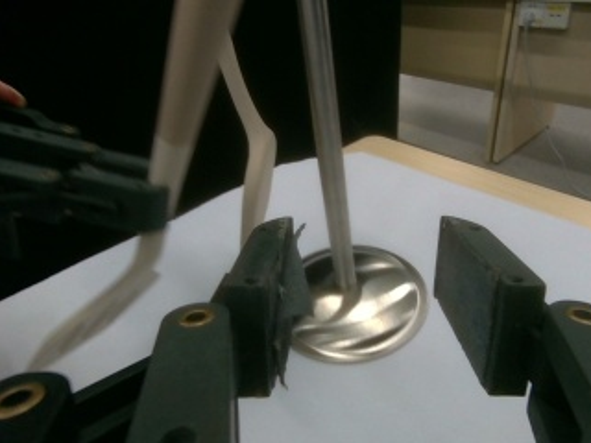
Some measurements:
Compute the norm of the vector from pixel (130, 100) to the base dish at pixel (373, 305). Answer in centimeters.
75.4 centimeters
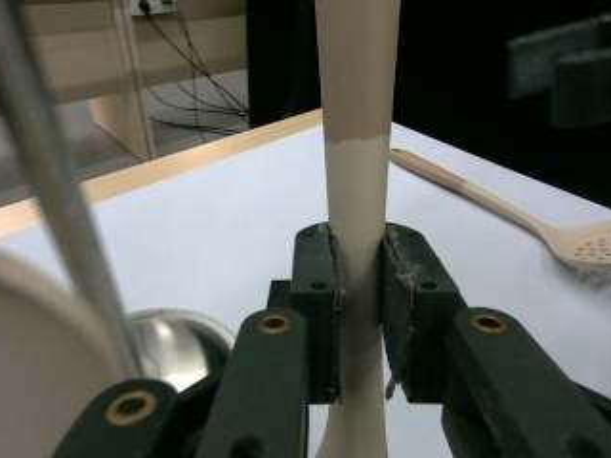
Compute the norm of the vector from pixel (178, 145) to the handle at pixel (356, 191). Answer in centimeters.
186.0 centimeters
